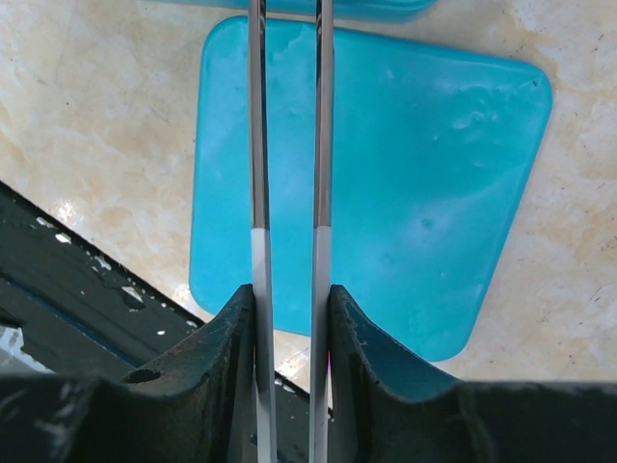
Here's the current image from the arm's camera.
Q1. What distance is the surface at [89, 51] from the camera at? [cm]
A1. 24.2 cm

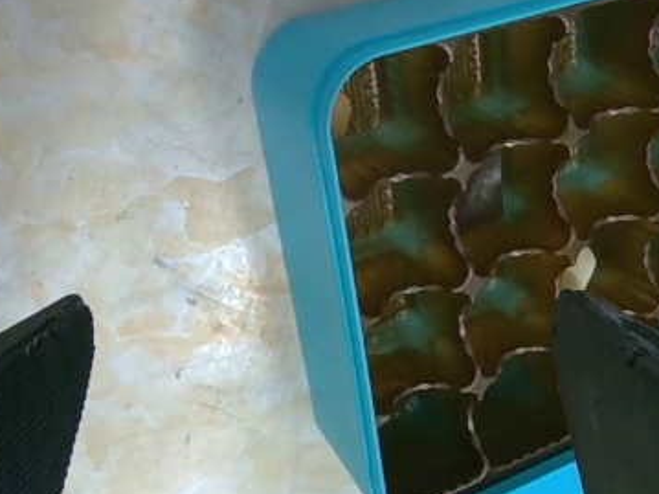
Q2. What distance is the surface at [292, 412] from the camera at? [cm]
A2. 32.8 cm

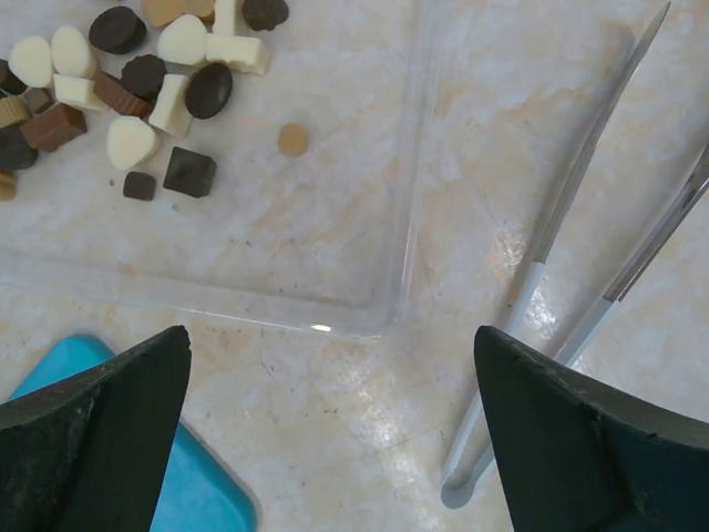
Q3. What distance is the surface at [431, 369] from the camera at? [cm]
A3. 29.0 cm

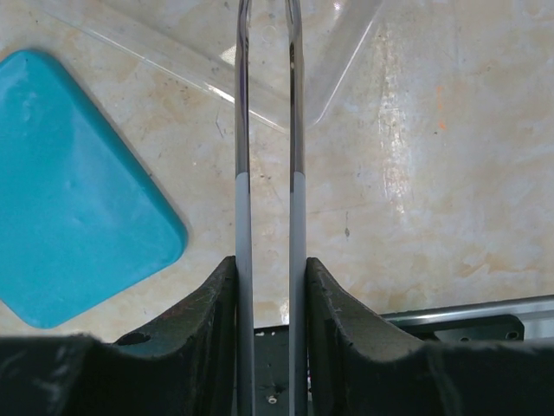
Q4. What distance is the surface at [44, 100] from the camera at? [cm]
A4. 26.2 cm

